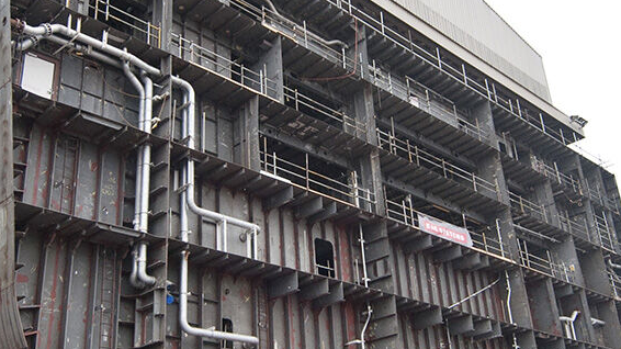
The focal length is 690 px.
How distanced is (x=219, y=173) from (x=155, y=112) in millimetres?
2022

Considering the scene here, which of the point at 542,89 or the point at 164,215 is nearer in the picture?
the point at 164,215

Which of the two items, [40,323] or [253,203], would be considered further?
[253,203]

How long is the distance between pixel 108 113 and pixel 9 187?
12.6 feet

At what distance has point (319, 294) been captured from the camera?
54.4ft

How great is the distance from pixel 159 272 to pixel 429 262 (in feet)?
35.5

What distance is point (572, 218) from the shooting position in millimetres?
32518

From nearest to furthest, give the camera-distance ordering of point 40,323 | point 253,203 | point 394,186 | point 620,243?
point 40,323 < point 253,203 < point 394,186 < point 620,243

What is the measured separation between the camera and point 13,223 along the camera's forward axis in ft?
35.0

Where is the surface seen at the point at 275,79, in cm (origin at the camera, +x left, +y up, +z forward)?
(95, 256, 1874)

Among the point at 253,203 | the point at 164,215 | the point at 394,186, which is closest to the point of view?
the point at 164,215

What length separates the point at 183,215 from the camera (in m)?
14.2

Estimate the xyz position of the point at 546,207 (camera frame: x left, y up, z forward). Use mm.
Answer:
(-9587, -1402, 29197)

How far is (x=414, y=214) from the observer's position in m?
22.7

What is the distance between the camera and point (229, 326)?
49.4 ft

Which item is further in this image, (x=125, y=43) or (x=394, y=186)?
(x=394, y=186)

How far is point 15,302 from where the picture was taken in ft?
34.1

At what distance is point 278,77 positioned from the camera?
18.7 meters

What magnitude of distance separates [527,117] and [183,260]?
2220cm

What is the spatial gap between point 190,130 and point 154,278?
11.9ft

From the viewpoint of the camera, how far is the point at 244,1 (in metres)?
19.6

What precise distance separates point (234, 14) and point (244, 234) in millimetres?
6031

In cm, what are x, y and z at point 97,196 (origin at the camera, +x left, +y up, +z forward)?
(432, -45, 1356)
